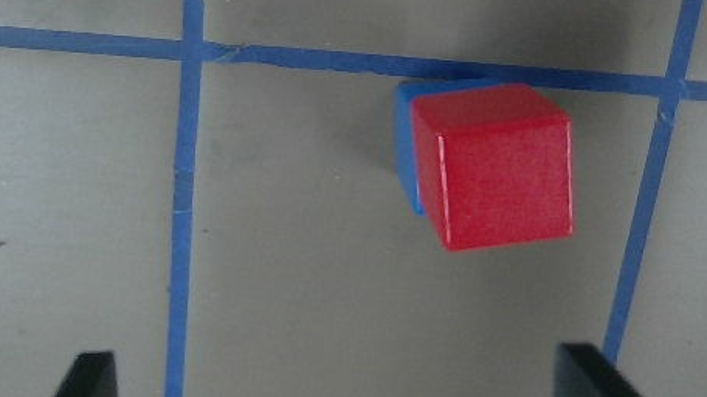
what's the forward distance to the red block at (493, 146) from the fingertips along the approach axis 4.1 in
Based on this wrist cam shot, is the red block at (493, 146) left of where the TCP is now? No
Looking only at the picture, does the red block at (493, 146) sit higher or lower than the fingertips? Higher
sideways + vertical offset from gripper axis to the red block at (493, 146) Right: 2.6 in and up: 1.3 in
